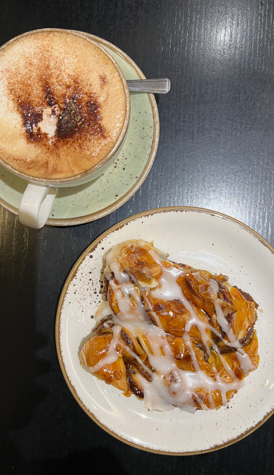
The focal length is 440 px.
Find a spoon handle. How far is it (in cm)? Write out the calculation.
Location: (150, 85)
Edges: (127, 85), (170, 86)
Apparent span = sqrt((170 - 127)^2 + (86 - 85)^2) = 43 px
True span: about 3.4 cm
Depth = focal length * true span / apparent span = 440 * 3.4 / 43 = 34.8 cm
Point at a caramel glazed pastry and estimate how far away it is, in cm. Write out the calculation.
Location: (171, 332)
Edges: (105, 286), (243, 381)
Apparent span = sqrt((243 - 105)^2 + (381 - 286)^2) = 168 px
True span: about 14.0 cm
Depth = focal length * true span / apparent span = 440 * 14.0 / 168 = 36.7 cm
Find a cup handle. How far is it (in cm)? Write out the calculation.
Location: (36, 205)
Edges: (27, 225), (44, 184)
Apparent span = sqrt((44 - 27)^2 + (225 - 184)^2) = 44 px
True span: about 3.2 cm
Depth = focal length * true span / apparent span = 440 * 3.2 / 44 = 32.0 cm
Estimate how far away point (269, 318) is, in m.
0.400
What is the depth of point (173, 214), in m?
0.387
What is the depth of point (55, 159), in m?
0.311
